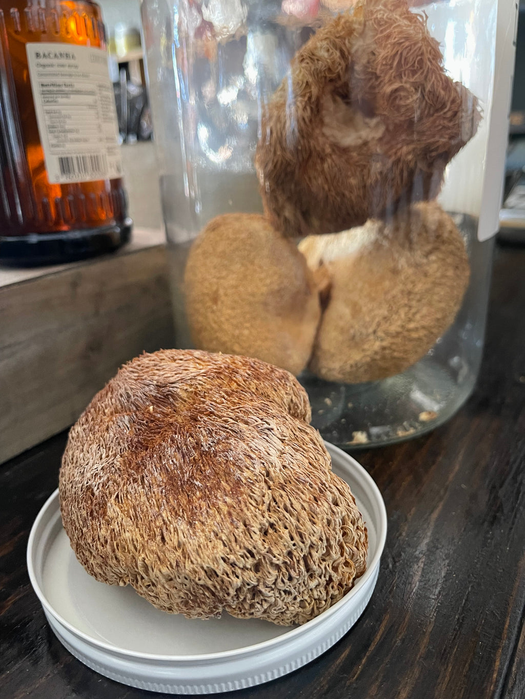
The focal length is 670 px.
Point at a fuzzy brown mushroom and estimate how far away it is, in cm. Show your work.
Location: (210, 492)
Edge pixels: (82, 415), (354, 580)
Span in pixels = sqrt((354 - 82)^2 + (580 - 415)^2) = 318 px
Real span ≈ 10.8 cm
Distance = focal length * real span / span in pixels = 670 * 10.8 / 318 = 22.8 cm
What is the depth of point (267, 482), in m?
0.223
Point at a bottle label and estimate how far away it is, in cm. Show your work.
Location: (74, 112)
Edge pixels: (59, 43), (91, 180)
Span in pixels = sqrt((91 - 59)^2 + (180 - 43)^2) = 141 px
Real span ≈ 7.3 cm
Distance = focal length * real span / span in pixels = 670 * 7.3 / 141 = 34.7 cm
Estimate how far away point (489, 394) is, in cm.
39.7
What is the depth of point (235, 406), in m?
0.244
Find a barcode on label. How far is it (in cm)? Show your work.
Location: (82, 166)
Edge pixels: (59, 166), (106, 166)
Span in pixels = 106 - 59 = 47 px
Real span ≈ 2.5 cm
Distance = focal length * real span / span in pixels = 670 * 2.5 / 47 = 35.6 cm
